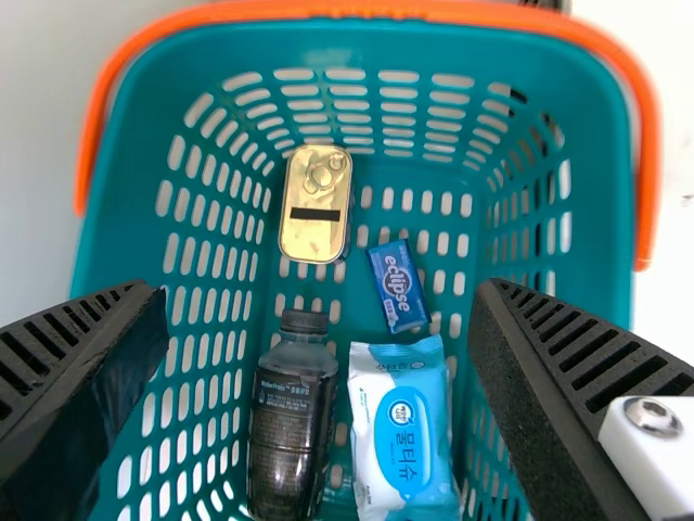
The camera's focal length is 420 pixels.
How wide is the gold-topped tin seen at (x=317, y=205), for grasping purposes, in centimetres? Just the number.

5.6

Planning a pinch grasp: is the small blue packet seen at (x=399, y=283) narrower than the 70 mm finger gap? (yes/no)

Yes

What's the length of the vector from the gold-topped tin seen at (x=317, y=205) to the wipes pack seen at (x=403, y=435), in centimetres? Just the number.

19.4

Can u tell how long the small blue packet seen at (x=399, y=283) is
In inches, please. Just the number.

3.0

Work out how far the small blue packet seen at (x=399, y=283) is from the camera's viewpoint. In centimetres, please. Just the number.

36.3

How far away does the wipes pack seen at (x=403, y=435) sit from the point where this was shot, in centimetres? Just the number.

32.1

